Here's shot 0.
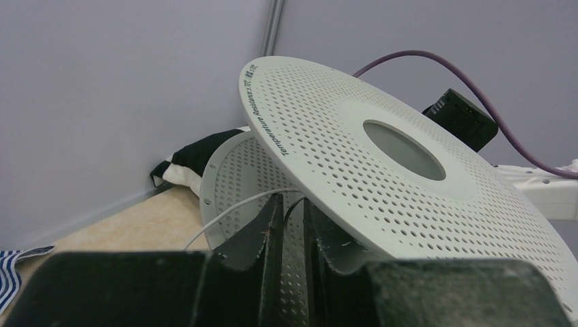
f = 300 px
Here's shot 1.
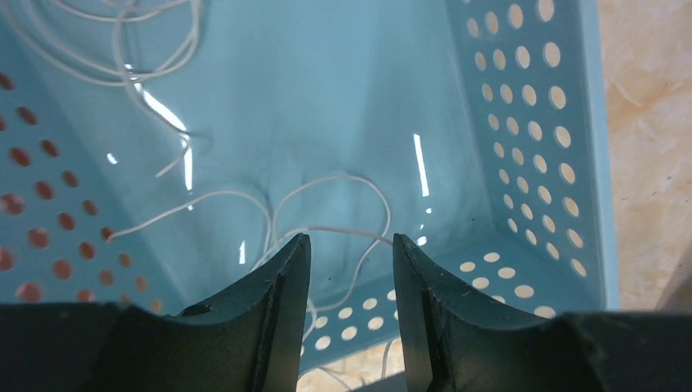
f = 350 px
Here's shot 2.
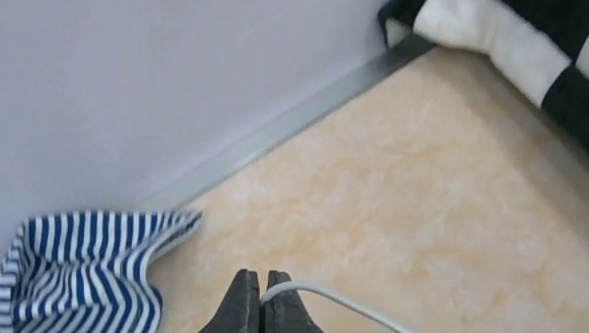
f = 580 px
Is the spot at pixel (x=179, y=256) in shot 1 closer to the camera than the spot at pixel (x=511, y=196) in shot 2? Yes
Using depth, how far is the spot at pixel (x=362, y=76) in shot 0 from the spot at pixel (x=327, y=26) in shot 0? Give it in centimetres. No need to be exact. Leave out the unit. 16
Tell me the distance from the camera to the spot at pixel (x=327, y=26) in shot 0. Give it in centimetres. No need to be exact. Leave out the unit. 76
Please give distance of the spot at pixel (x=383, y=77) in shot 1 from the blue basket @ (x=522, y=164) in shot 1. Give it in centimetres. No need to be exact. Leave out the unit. 8
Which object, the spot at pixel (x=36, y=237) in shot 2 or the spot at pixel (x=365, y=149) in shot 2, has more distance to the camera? spot at pixel (x=365, y=149) in shot 2
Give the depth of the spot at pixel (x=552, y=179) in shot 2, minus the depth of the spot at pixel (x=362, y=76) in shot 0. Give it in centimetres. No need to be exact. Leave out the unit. -29
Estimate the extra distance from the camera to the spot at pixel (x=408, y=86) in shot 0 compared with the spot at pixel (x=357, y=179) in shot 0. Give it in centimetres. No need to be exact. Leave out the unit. 60
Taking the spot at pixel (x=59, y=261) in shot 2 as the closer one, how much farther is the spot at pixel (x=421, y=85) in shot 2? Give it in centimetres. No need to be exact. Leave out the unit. 11
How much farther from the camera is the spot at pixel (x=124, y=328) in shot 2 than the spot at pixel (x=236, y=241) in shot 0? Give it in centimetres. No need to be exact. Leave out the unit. 30
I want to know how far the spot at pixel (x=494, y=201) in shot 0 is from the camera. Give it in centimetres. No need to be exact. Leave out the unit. 16
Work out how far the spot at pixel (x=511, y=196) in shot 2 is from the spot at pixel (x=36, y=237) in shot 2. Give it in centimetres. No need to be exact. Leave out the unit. 37
